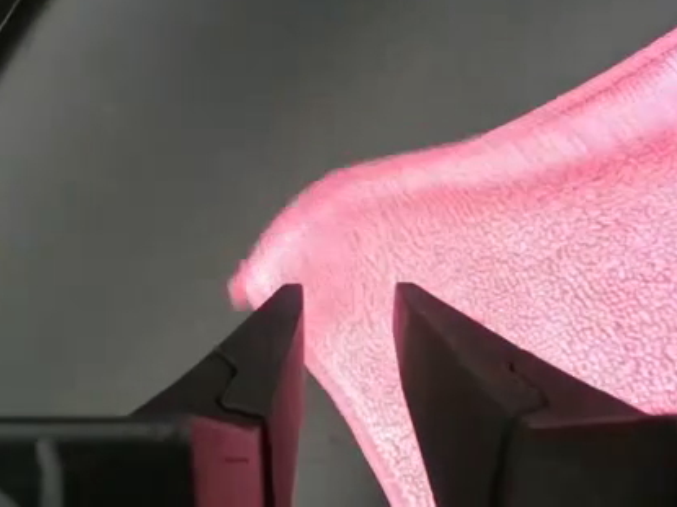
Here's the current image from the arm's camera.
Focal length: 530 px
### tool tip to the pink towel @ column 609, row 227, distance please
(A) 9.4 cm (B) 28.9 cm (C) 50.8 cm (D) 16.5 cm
(A) 9.4 cm

